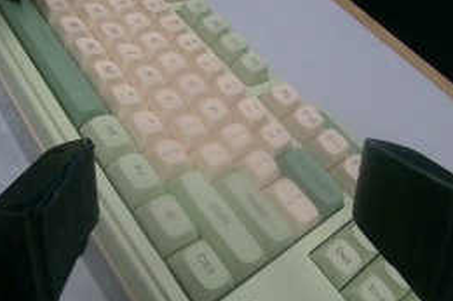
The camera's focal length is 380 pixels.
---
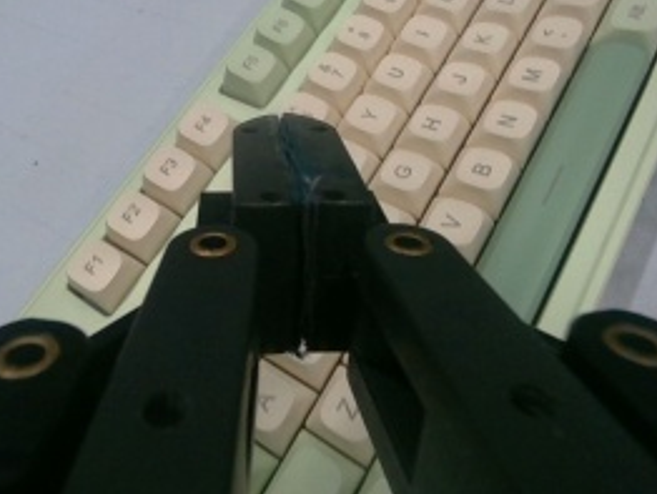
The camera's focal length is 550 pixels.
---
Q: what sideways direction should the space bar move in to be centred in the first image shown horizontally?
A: right
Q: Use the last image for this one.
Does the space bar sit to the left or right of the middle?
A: right
